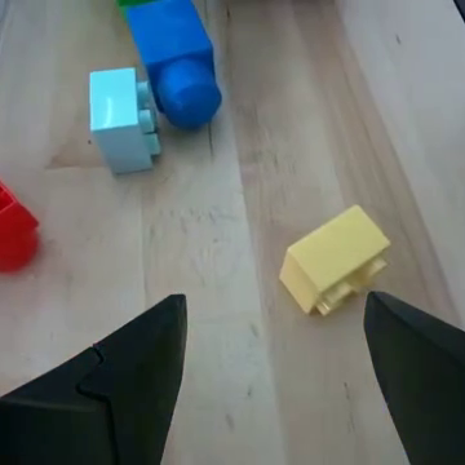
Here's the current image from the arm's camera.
Reading the image from left to right, which do you come to first, the yellow brick @ [333, 262] or the blue brick @ [169, 34]? Answer: the blue brick
If you slide a sheet of paper down over the printed photo from its top edge, which of the yellow brick @ [333, 262] or the blue brick @ [169, 34] gets hidden first? Answer: the blue brick
With the photo rotated by two full turns, is the blue brick @ [169, 34] to the right or left of the yellow brick @ [333, 262]? Answer: left
